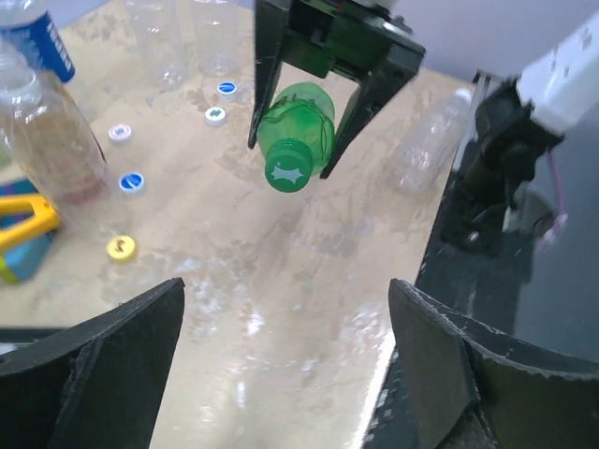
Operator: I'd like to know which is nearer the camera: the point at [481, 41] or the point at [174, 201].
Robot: point at [174, 201]
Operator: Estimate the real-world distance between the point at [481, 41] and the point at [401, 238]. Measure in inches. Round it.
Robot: 16
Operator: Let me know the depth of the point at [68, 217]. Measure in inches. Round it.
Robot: 14
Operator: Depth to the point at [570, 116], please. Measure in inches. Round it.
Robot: 14
